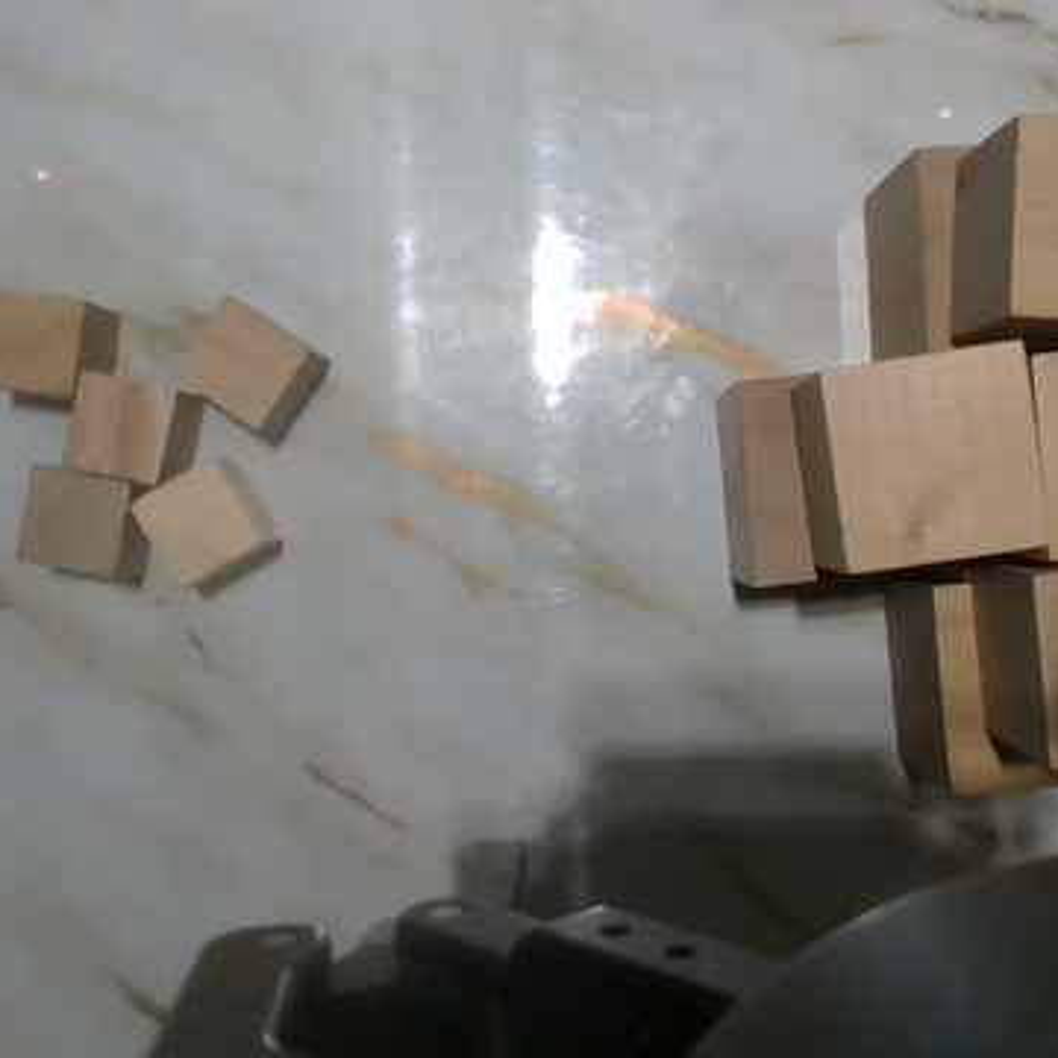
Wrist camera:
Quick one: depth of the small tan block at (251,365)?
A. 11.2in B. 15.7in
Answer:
B
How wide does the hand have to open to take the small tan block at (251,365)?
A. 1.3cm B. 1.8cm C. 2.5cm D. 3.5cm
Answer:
D
